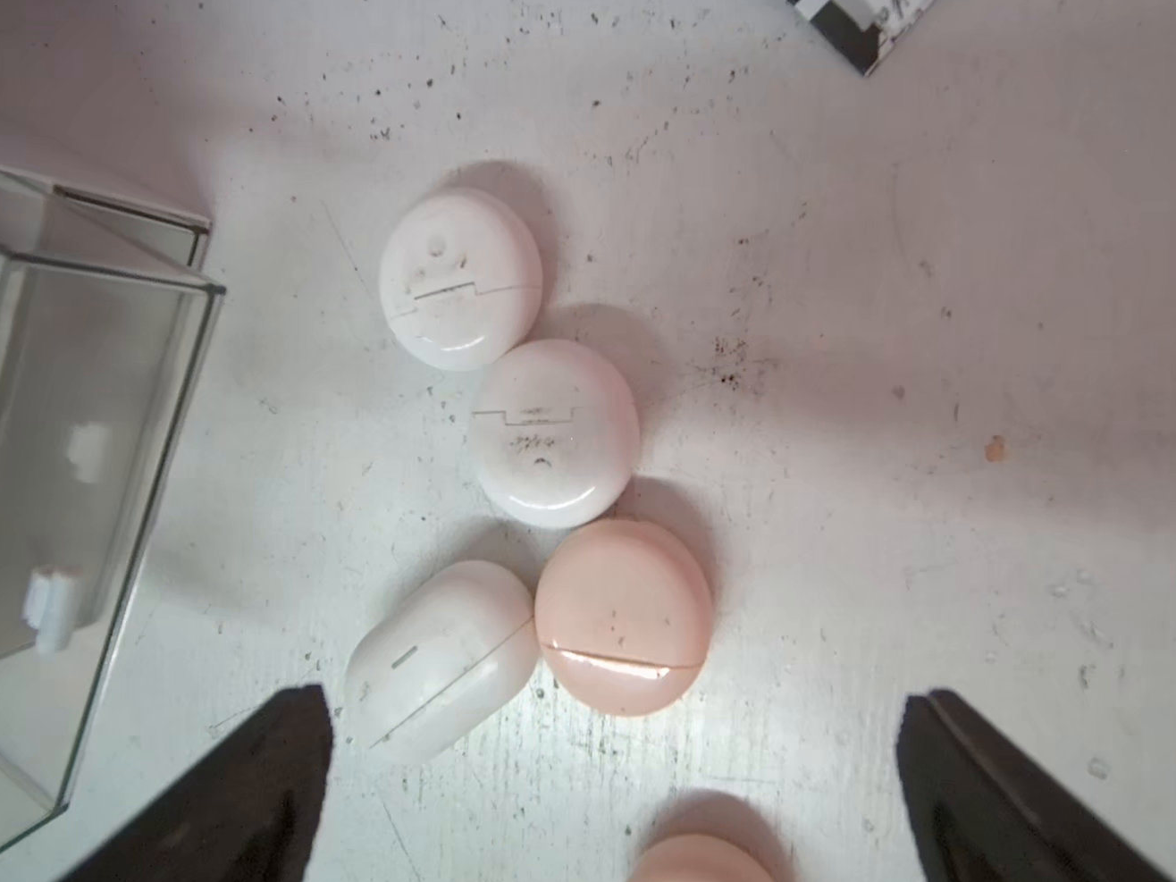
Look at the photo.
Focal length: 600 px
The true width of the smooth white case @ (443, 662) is 4 centimetres.
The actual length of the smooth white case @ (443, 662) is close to 7 centimetres.
